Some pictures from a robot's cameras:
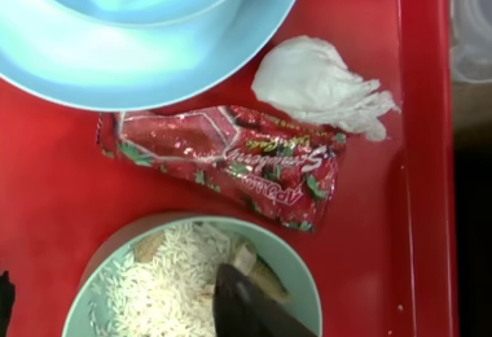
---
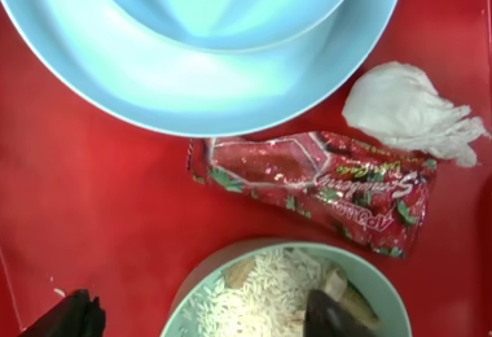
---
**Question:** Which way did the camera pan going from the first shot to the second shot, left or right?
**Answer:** left

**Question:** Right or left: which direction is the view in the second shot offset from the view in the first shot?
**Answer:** left

